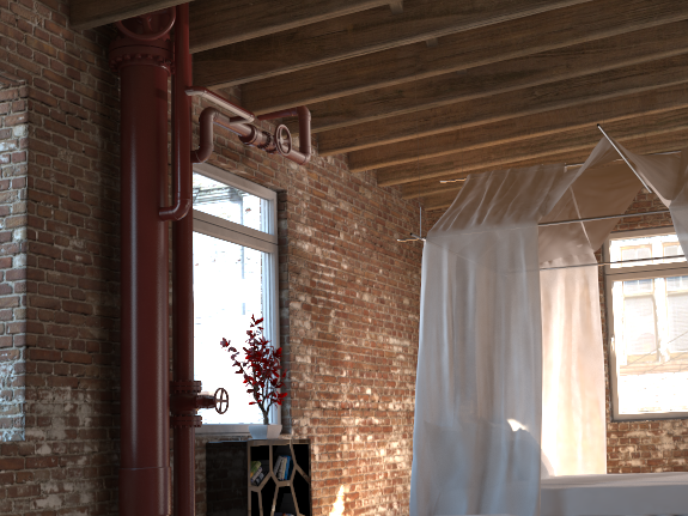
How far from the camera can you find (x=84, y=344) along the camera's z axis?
18.8 feet

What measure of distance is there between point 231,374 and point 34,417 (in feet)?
6.61

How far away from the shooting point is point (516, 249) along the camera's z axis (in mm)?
6502

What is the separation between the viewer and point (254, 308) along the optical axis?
24.8 ft

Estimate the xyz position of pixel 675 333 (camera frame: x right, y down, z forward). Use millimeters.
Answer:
(3062, 693, 9503)

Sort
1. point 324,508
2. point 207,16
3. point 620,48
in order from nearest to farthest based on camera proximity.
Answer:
point 207,16 < point 620,48 < point 324,508

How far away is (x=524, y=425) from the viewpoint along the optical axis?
6.29 meters

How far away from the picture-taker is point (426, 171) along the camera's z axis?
9.38m

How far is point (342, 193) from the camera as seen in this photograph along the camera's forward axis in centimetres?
888

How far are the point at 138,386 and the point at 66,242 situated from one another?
840 mm

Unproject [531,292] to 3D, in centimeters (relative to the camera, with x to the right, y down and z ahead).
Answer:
(115, 21, 641)

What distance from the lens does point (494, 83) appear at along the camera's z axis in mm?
7327

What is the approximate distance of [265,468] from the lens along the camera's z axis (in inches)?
264

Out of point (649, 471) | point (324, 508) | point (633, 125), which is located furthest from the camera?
point (649, 471)

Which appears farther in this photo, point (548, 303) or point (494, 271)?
point (548, 303)

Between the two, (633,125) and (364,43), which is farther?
(633,125)

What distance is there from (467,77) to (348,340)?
97.4 inches

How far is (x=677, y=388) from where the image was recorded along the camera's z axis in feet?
30.9

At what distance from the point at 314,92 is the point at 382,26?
97 centimetres

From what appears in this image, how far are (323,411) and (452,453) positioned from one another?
6.22 feet

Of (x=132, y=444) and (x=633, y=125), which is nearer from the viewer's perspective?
(x=132, y=444)

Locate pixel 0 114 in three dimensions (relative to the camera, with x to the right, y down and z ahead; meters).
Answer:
(-1.74, -0.73, 5.61)

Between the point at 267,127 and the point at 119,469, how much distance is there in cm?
301
